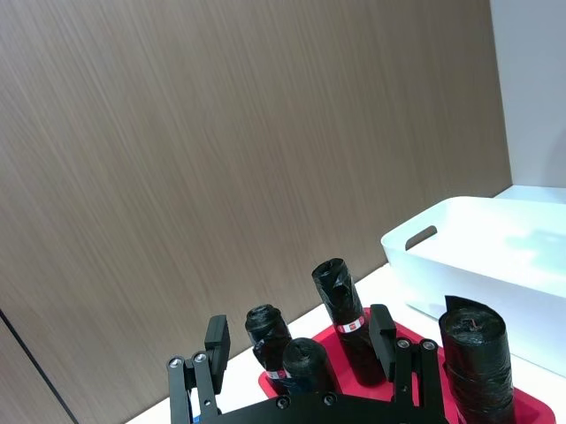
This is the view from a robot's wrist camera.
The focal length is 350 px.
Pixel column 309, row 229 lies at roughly 0.614m from the camera.
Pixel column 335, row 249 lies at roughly 0.644m from the camera.
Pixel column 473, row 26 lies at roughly 0.730m from the camera.
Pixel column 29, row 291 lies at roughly 0.438m from the camera.
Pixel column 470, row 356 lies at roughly 0.253m from the camera.
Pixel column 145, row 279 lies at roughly 0.500m from the camera.
